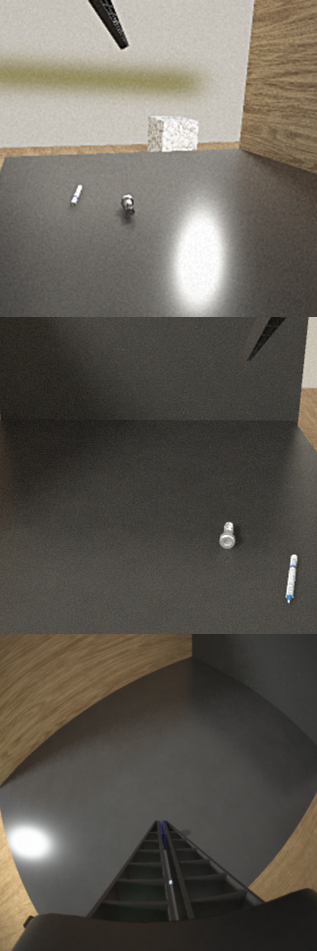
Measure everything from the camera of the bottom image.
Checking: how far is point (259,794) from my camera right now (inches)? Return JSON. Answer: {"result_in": 17.9}
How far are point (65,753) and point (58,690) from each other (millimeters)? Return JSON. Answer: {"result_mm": 250}
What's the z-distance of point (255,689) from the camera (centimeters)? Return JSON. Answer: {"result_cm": 60.1}
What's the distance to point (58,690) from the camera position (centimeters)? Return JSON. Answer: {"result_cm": 48.9}
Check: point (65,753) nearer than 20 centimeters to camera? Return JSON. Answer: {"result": false}
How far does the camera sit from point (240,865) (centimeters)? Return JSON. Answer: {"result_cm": 39.4}
